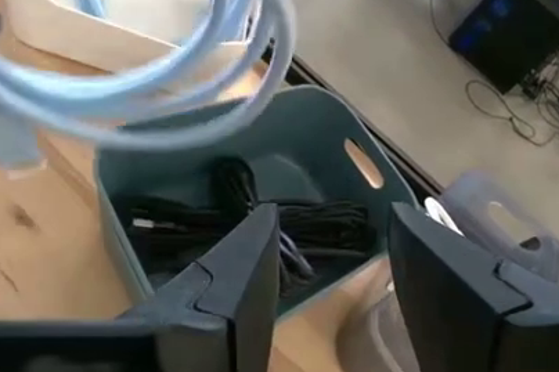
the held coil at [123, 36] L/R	left
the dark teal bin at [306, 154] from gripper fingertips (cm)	30.1
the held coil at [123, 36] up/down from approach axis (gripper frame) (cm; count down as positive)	-1.8
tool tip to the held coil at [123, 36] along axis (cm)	25.7
